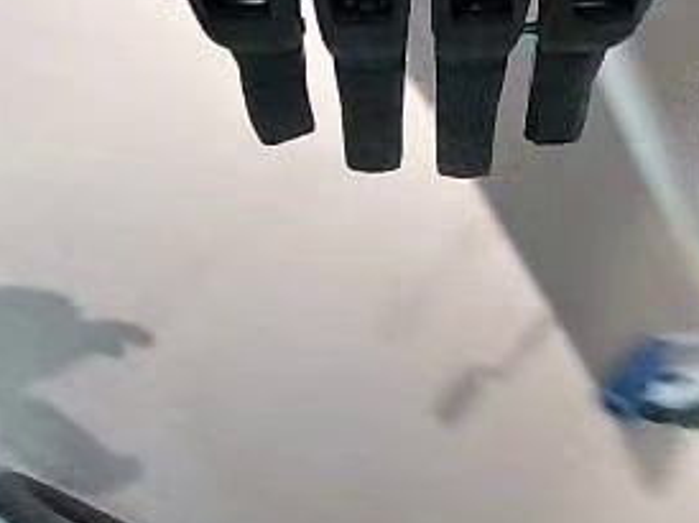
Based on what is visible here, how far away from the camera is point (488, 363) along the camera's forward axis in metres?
0.821

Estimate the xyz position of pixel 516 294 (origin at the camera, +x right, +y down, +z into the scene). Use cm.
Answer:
(18.9, 3.6, 84.7)

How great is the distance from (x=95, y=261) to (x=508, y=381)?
440mm

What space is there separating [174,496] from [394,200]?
1.133 ft

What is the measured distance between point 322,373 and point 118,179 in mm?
245

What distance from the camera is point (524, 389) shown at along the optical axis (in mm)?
841

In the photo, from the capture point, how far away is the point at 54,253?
63.4cm

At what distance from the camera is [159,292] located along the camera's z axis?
2.189 ft

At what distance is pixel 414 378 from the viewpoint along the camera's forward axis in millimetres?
775

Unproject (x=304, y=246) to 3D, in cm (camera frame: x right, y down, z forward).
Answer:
(-3.9, -1.5, 73.4)

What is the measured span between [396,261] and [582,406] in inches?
11.81

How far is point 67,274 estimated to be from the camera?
2.087ft

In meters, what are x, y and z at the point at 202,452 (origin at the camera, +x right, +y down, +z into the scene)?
(-0.121, 0.162, 0.665)

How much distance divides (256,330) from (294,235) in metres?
0.095

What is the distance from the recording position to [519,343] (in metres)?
0.843

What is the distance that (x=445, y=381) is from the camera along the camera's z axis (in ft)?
2.603

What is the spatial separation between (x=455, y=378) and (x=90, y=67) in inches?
17.53

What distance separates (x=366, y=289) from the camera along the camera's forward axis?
0.759 m
